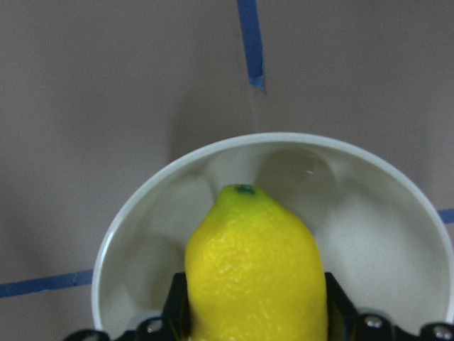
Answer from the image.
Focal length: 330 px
tool tip to the lemon located at <256, 270>, distance please
[cm]
Answer: 3.9 cm.
